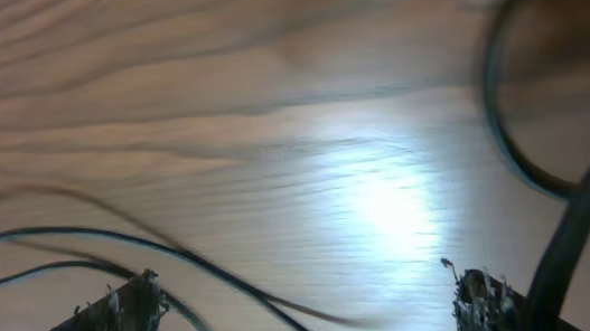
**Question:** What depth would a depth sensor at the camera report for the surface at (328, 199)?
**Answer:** 15.9cm

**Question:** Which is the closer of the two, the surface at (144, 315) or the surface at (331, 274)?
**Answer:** the surface at (144, 315)

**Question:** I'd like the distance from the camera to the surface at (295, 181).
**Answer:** 16.0cm

